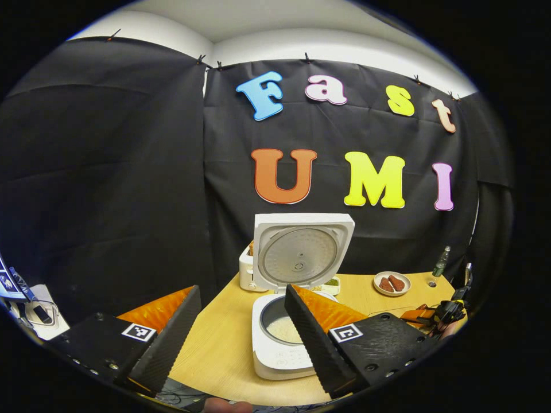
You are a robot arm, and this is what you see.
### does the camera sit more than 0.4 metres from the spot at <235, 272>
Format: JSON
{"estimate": true}

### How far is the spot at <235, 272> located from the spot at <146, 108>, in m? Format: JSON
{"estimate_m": 1.04}

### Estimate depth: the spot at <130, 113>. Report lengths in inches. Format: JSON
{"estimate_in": 17}

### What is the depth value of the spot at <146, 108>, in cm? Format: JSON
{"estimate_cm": 49}

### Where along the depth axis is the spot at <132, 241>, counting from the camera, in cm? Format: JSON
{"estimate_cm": 52}

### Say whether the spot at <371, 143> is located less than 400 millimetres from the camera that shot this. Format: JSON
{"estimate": false}

